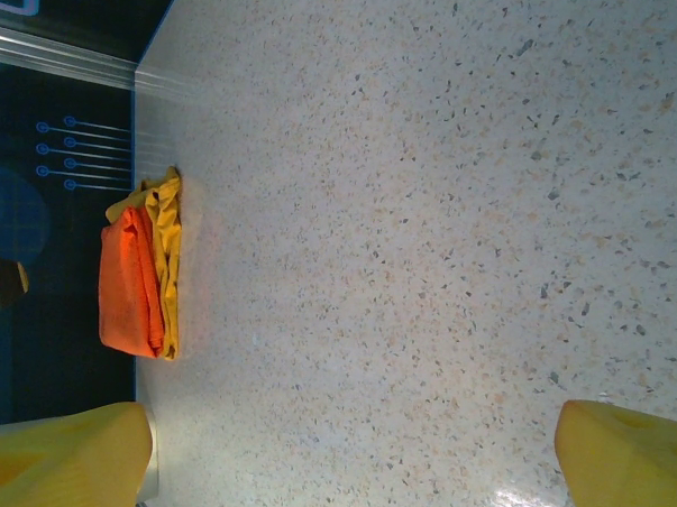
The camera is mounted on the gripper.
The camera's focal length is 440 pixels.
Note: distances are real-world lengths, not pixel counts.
| d(point 290,475, point 283,388) | 6 cm |
| point 357,218 distance from viewpoint | 26 cm |
| nearest pick (point 387,340, point 676,346) | point 676,346 |
| point 283,388 camera depth | 32 cm |
| lens-to-point 290,475 distance | 31 cm |
| more distant: point 641,266 or point 500,467 | point 500,467 |
